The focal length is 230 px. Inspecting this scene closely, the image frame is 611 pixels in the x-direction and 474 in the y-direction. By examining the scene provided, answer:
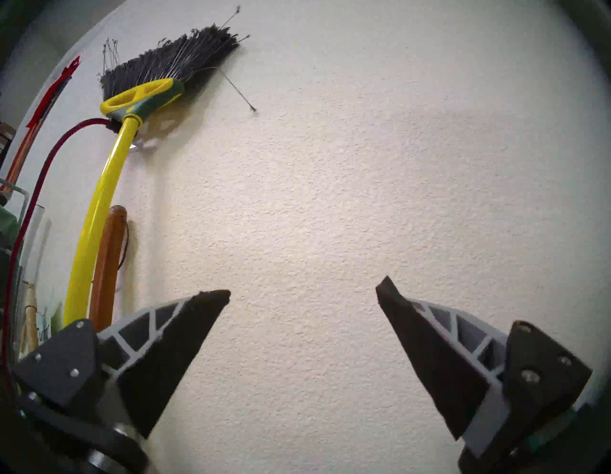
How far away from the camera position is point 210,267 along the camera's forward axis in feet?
0.873

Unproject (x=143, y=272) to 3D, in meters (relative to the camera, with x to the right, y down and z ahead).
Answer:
(-0.214, 0.054, 0.292)

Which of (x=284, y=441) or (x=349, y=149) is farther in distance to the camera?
(x=349, y=149)

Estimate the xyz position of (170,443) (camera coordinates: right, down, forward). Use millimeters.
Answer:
(-155, 247, 215)

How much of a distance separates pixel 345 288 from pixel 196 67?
0.445 metres

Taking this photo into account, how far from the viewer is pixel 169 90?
344 mm

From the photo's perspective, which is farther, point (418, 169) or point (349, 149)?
point (349, 149)

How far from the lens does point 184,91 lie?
1.293ft

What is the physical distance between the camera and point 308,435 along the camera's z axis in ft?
0.618

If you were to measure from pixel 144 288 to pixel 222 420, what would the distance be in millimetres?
190

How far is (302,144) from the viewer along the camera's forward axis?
282 millimetres

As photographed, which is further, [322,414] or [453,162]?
[453,162]

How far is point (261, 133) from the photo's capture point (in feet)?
1.005

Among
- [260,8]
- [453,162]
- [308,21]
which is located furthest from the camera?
[260,8]

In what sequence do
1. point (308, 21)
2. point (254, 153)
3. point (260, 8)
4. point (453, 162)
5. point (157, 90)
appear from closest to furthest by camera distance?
point (453, 162) < point (254, 153) < point (157, 90) < point (308, 21) < point (260, 8)

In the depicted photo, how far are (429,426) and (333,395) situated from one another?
88 millimetres

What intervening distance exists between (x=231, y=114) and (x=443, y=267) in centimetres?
34.0

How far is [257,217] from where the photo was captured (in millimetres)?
269

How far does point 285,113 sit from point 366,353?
300mm

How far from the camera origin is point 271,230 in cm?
25.9

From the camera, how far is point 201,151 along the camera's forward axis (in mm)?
328

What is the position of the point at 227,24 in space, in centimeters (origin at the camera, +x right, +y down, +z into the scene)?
(-16.6, -46.3, 44.3)

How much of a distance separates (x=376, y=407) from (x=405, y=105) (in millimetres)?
320
